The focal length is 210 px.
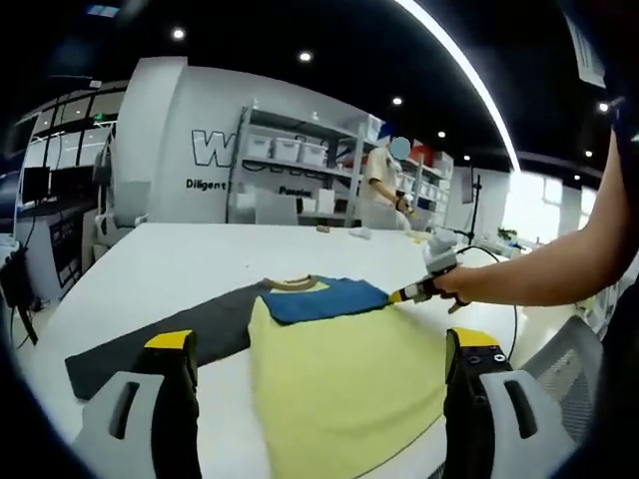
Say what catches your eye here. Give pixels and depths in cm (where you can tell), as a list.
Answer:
- white table (190, 259): 51.8 cm
- dark grey strip (220, 324): 29.6 cm
- brown collar (292, 282): 49.9 cm
- grey chair (569, 369)
- standing person (384, 180): 176.0 cm
- garment (339, 379): 23.0 cm

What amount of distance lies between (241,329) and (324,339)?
13.5 centimetres

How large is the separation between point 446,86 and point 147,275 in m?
3.90

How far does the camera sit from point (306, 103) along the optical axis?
269.6cm

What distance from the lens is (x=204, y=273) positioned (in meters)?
0.46

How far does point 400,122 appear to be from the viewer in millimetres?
3769

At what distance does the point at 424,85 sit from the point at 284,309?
146.61 inches

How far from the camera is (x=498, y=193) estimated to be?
381.5 cm

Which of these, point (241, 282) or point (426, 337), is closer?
point (426, 337)

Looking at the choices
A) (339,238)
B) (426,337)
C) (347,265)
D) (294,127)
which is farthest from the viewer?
(294,127)

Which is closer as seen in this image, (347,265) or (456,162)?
(347,265)

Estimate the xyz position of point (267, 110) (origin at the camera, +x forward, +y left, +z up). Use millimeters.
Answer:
(1911, 613, 1388)

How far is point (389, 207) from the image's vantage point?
1711 millimetres

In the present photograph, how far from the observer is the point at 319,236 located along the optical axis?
3.557 ft

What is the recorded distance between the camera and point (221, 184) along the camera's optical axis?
2374 millimetres

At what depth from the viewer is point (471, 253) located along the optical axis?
1277 millimetres

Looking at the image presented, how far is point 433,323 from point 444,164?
16.952ft

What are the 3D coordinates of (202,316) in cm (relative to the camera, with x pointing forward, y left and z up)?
(30.1, 20.8, -13.2)
